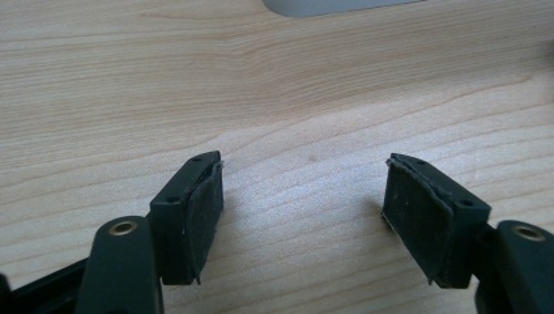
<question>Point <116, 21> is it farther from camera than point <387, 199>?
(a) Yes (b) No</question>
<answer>(a)</answer>
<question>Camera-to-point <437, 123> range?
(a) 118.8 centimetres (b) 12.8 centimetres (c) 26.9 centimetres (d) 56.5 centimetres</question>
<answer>(b)</answer>
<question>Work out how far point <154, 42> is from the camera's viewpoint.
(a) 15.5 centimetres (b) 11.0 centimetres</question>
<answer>(a)</answer>
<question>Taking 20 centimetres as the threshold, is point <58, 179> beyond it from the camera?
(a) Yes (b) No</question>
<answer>(b)</answer>
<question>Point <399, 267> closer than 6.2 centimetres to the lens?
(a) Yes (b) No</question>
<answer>(b)</answer>
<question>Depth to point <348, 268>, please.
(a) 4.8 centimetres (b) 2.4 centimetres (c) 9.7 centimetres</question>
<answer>(c)</answer>
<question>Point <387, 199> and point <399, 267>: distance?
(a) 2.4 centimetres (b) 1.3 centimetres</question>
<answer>(a)</answer>
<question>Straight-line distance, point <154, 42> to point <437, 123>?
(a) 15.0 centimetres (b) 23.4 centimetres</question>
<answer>(a)</answer>
